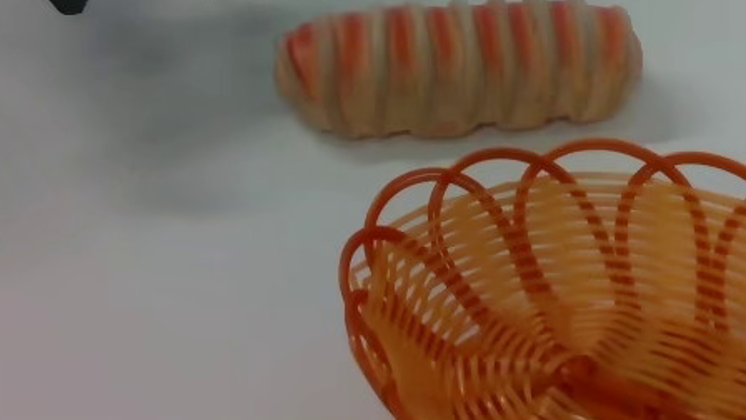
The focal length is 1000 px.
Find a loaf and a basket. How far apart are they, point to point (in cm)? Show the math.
Loaf: at (462, 67), depth: about 38.4 cm
Basket: at (661, 320), depth: about 31.6 cm
Difference across the image: about 10.0 cm
Depth difference = 38.4 - 31.6 = 6.8 cm
Straight-line distance = sqrt(difference across the image^2 + depth difference^2) = sqrt(10.0^2 + 6.8^2) = 12.1 cm
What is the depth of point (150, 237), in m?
0.362
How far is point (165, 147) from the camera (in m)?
0.407
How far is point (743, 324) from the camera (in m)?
0.313
